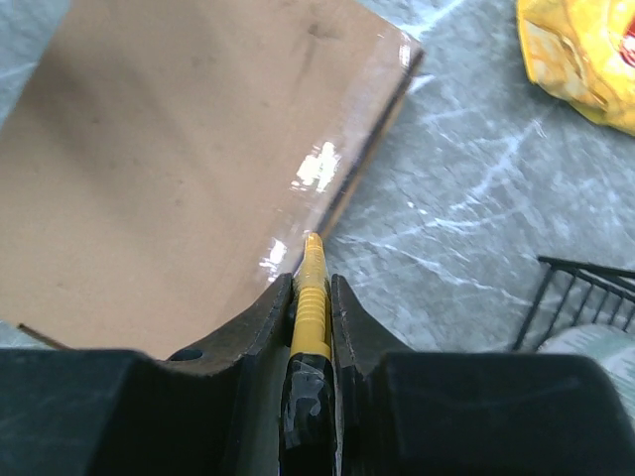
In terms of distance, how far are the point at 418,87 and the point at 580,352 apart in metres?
0.216

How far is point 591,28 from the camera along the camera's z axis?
0.273 metres

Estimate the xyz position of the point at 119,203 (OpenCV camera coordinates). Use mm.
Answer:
(-117, -18, 221)

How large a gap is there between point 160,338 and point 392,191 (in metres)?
0.186

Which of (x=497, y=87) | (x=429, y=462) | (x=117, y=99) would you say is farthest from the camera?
(x=497, y=87)

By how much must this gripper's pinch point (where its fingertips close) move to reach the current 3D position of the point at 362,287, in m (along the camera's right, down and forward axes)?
(0.034, 0.020, 0.146)

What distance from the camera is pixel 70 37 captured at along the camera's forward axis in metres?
0.216

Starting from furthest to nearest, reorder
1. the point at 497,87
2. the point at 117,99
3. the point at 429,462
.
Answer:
1. the point at 497,87
2. the point at 117,99
3. the point at 429,462

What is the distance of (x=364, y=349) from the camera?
3.10 inches

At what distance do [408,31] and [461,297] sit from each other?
20.6cm

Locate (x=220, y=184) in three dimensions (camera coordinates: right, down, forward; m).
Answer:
(-0.060, -0.029, 0.224)

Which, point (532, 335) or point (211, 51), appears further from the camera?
point (532, 335)

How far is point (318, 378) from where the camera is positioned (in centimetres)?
8.8

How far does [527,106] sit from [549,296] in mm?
148

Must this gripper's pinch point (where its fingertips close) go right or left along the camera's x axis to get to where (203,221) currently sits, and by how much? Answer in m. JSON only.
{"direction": "left", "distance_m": 0.064}

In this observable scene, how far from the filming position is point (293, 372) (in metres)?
0.090

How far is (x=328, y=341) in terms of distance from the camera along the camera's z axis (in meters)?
0.102

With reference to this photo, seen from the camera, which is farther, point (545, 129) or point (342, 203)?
point (545, 129)

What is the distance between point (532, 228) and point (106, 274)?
29.9 centimetres

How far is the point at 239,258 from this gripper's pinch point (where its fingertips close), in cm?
8.9

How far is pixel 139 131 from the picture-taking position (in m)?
0.220

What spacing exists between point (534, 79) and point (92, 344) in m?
0.317

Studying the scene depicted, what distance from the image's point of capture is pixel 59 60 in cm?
21.6

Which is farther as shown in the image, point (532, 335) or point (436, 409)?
point (532, 335)

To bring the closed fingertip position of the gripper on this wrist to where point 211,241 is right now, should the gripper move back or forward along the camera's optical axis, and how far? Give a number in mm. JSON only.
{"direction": "forward", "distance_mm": 76}

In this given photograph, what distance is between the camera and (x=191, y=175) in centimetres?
22.3

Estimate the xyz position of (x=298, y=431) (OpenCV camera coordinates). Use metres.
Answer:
(-0.006, 0.041, 0.080)
